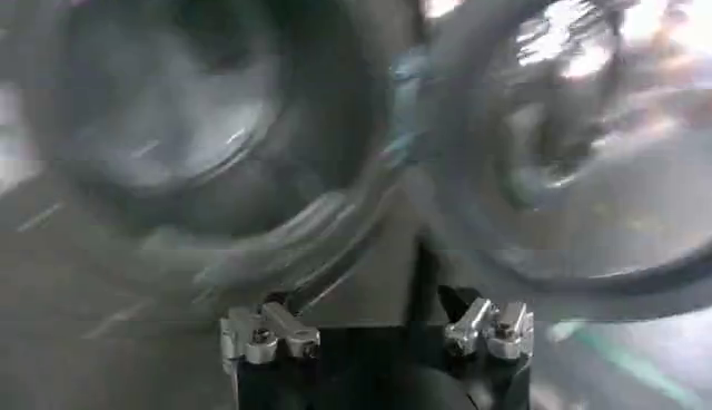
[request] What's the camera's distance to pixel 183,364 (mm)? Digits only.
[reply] 472
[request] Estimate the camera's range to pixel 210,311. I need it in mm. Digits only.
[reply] 484
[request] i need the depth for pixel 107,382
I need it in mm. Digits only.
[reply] 425
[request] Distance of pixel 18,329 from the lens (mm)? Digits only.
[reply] 358
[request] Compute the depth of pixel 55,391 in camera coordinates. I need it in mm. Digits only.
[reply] 394
